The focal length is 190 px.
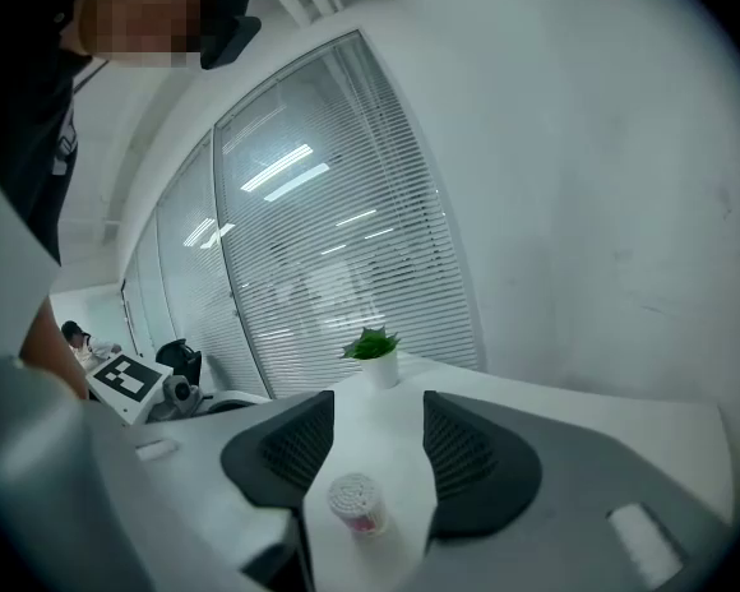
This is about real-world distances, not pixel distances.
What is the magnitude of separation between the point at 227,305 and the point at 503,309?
1.324 metres

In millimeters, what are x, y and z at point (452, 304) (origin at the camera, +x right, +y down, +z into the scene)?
(287, 29, 639)

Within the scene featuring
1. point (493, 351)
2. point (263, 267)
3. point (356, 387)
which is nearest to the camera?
point (356, 387)

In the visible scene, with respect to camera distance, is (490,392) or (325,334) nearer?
(490,392)

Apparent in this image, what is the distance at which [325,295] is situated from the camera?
0.789m

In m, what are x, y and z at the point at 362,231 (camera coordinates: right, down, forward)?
(-0.027, -0.241, 0.700)

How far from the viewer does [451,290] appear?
63.5cm

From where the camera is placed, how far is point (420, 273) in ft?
2.172

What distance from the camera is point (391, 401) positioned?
1.342 feet

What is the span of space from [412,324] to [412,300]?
90mm

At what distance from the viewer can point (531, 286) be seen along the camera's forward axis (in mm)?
513

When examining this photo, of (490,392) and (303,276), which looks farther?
(303,276)

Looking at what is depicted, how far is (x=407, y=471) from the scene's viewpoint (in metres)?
0.220

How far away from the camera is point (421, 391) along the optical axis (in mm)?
413

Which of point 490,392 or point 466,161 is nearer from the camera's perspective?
point 490,392

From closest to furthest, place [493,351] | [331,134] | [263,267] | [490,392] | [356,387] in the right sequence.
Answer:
1. [490,392]
2. [356,387]
3. [493,351]
4. [331,134]
5. [263,267]

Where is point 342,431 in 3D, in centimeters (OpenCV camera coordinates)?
(-5.7, 27.7, 34.5)

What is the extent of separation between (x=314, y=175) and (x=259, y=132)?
1.706 ft

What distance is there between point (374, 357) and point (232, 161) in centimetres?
128.6

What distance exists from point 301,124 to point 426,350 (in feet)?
3.718

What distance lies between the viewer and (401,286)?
2.263 feet

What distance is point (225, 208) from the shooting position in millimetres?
894

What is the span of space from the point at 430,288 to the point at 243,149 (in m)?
1.228
